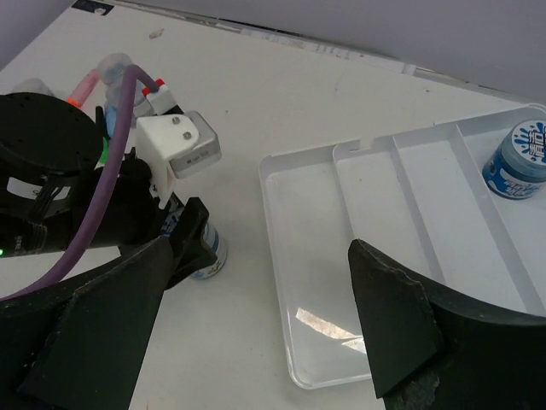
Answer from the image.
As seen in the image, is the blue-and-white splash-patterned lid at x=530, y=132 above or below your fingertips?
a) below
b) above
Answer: b) above
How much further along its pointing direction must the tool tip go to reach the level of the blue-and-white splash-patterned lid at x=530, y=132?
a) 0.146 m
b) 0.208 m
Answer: b) 0.208 m
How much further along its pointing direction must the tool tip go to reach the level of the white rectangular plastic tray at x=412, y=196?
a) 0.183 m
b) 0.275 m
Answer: a) 0.183 m
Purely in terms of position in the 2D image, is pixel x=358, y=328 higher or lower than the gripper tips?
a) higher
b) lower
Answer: b) lower
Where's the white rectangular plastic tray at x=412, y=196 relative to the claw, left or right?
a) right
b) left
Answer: a) right
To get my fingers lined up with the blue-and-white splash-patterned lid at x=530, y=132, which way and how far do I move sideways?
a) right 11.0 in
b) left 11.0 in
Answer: a) right 11.0 in
